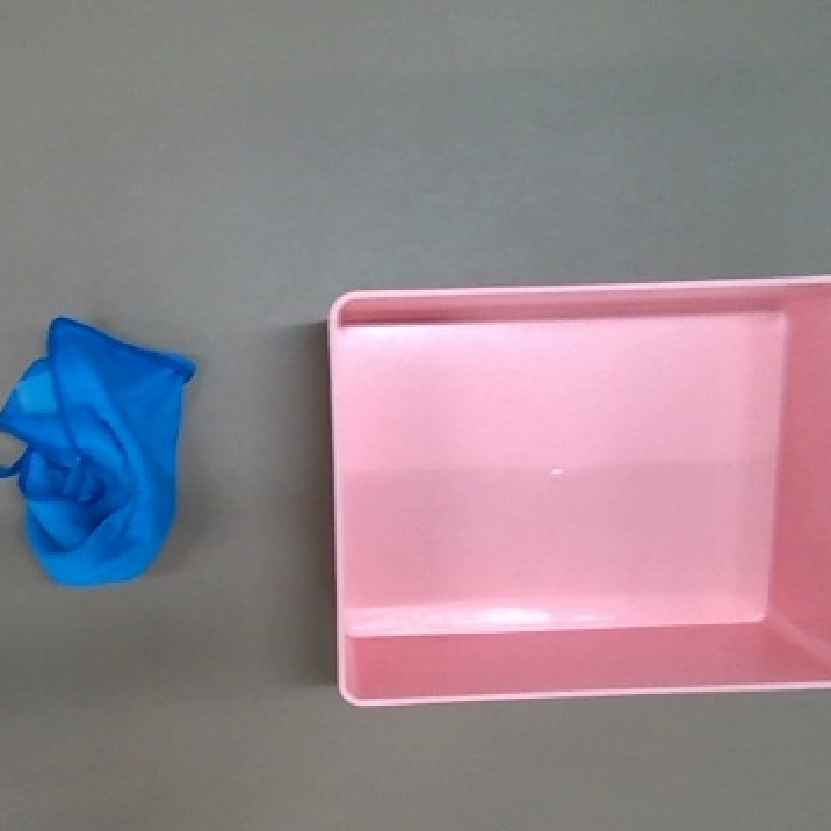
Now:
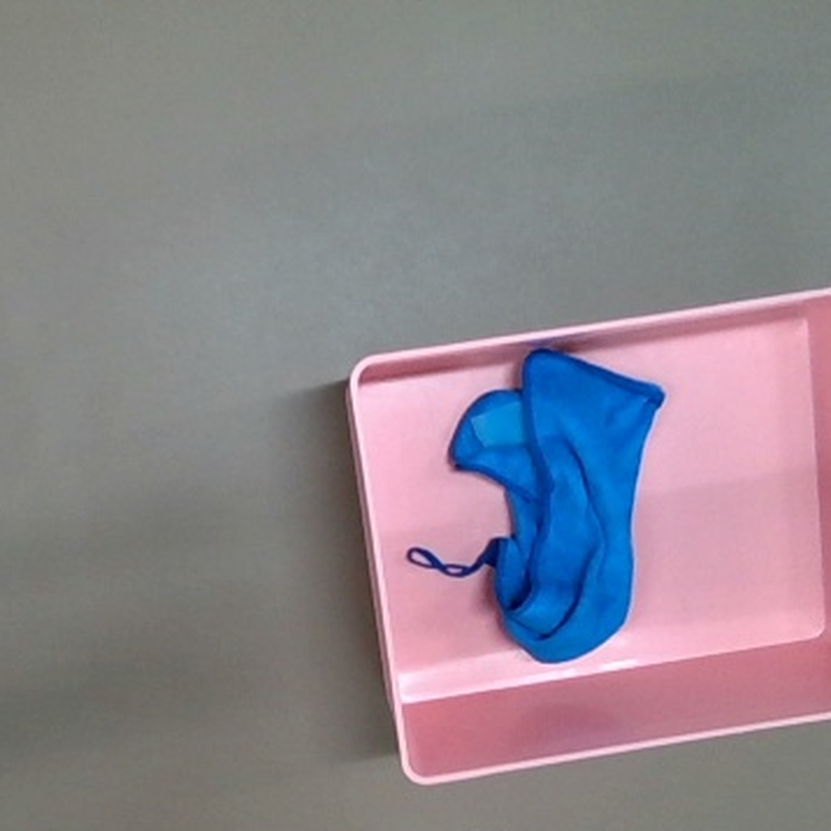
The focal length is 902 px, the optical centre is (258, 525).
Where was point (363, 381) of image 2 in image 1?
[343, 318]
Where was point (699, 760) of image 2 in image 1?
[631, 724]
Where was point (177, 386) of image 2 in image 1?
[172, 307]
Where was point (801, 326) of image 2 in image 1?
[779, 315]
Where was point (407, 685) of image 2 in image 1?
[356, 621]
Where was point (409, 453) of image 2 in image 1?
[384, 396]
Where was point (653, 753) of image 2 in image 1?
[587, 712]
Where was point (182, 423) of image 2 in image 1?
[172, 343]
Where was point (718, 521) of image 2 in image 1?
[676, 497]
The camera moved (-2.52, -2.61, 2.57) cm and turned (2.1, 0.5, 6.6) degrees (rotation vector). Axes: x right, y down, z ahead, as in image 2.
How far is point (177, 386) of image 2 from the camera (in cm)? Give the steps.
Same point in image 1: (172, 307)
Lens distortion: small
Without the rotation = (172, 307) rotated by (-2.1, -0.5, -6.6) degrees = (142, 353)
Shift in x = 142 − 177 = -35 px
Pixels from centre = 142 − 258 = -116 px
Depth = (focal length × move right − pixels from centre × move ahead) / shift = (902 × (-2.52) − (-116) × 2.57) / (-35) = (-2273.04 − (-298.12)) / (-35) = -1974.92 / (-35) = 56.4 cm
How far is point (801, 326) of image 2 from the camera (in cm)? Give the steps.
Same point in image 1: (779, 315)
Lens distortion: small
Without the rotation = (779, 315) rotated by (-2.1, -0.5, -6.6) degrees = (739, 293)
Shift in x = 739 − 801 = -62 px
Pixels from centre = 739 − 258 = 481 px
Depth = (focal length × move right − pixels from centre × move ahead) / shift = (902 × (-2.52) − 481 × 2.57) / (-62) = (-2273.04 − 1236.17) / (-62) = -3509.21 / (-62) = 56.6 cm
